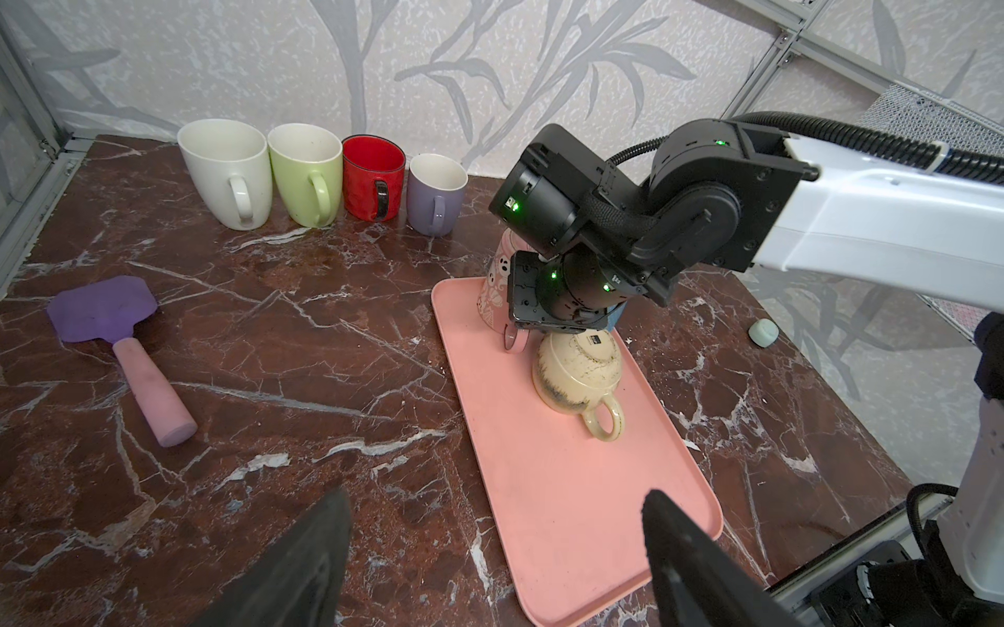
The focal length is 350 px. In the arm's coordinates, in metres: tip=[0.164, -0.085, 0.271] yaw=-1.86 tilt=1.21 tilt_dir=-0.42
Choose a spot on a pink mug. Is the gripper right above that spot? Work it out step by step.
Pink mug: at (493, 299)
Going straight down, the gripper lands at: (394, 602)
Offset right in the picture ~ 0.069 m
Offset up in the picture ~ 0.291 m
Picture right, in the arm's axes = (cos(yaw), sin(yaw)) = (cos(-1.86), sin(-1.86)) = (-0.285, -0.958)
Picture up, in the arm's axes = (-sin(yaw), cos(yaw)) = (0.958, -0.285)
Move = offset right * picture right + offset up * picture up = 0.069 * (-0.285, -0.958) + 0.291 * (0.958, -0.285) = (0.259, -0.149) m
New position = tip + move = (0.164, -0.085) + (0.259, -0.149) = (0.423, -0.234) m
Distance to move = sqrt(0.259**2 + (-0.149)**2) = 0.299 m
Lined up (within 0.02 m)? 0.299 >= 0.02, so no
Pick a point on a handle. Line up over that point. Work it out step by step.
Handle: at (169, 419)
Going straight down, the gripper lands at: (394, 602)
Offset right in the picture ~ -0.205 m
Offset up in the picture ~ 0.109 m
Picture right, in the arm's axes = (cos(yaw), sin(yaw)) = (cos(-1.86), sin(-1.86)) = (-0.285, -0.958)
Picture up, in the arm's axes = (-sin(yaw), cos(yaw)) = (0.958, -0.285)
Move = offset right * picture right + offset up * picture up = -0.205 * (-0.285, -0.958) + 0.109 * (0.958, -0.285) = (0.163, 0.165) m
New position = tip + move = (0.164, -0.085) + (0.163, 0.165) = (0.327, 0.080) m
Distance to move = sqrt(0.163**2 + 0.165**2) = 0.232 m
Lined up before moving (within 0.02 m)? 0.232 >= 0.02, so no
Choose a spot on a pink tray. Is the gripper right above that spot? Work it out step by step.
Pink tray: at (566, 484)
Going straight down, the gripper lands at: (394, 602)
Offset right in the picture ~ 0.165 m
Offset up in the picture ~ 0.096 m
Picture right, in the arm's axes = (cos(yaw), sin(yaw)) = (cos(-1.86), sin(-1.86)) = (-0.285, -0.958)
Picture up, in the arm's axes = (-sin(yaw), cos(yaw)) = (0.958, -0.285)
Move = offset right * picture right + offset up * picture up = 0.165 * (-0.285, -0.958) + 0.096 * (0.958, -0.285) = (0.045, -0.185) m
New position = tip + move = (0.164, -0.085) + (0.045, -0.185) = (0.209, -0.270) m
Distance to move = sqrt(0.045**2 + (-0.185)**2) = 0.190 m
Lined up (within 0.02 m)? 0.190 >= 0.02, so no
